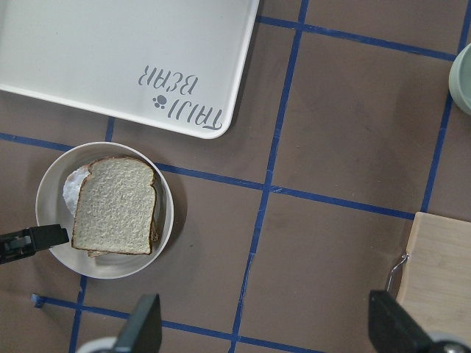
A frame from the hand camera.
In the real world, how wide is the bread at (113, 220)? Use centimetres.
10.5 cm.

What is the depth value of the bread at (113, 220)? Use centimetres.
48.3 cm.

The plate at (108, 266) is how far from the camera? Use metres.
0.514 m.

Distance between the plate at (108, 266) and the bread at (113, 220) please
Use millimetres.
82 mm.

